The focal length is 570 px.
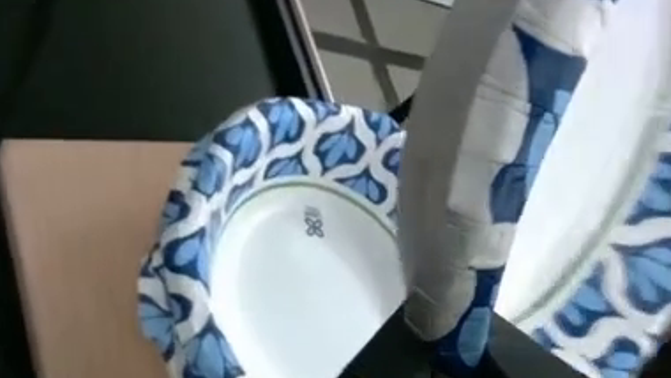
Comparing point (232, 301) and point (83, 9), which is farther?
point (83, 9)

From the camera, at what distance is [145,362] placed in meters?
0.238

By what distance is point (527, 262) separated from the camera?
162mm

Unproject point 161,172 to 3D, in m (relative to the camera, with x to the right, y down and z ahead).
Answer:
(-0.080, -0.007, 0.282)

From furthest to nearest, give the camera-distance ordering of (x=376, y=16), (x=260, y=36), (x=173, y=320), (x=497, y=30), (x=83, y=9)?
(x=376, y=16) > (x=260, y=36) > (x=83, y=9) > (x=173, y=320) > (x=497, y=30)

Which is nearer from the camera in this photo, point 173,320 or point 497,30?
point 497,30

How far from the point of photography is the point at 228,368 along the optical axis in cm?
18.9

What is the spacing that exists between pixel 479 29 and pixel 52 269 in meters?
0.214

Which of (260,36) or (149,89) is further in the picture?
(260,36)

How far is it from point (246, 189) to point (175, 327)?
0.202 ft

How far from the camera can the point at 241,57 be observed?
404 millimetres

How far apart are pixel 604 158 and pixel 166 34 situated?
29.2 centimetres

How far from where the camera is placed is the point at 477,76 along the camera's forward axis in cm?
7.3

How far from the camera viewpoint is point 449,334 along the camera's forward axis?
0.081 m

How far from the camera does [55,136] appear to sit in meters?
0.306

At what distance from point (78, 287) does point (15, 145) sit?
6.5cm

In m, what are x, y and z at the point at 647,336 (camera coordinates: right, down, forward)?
(0.096, 0.045, 0.166)

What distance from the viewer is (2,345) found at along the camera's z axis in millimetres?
251

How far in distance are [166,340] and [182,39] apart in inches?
9.22

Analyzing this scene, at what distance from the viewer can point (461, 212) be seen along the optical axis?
2.98 inches

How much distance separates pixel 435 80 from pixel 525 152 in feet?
0.053

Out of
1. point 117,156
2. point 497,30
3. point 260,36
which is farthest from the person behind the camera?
point 260,36

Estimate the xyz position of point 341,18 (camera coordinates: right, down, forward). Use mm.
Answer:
(28, -572, 2019)
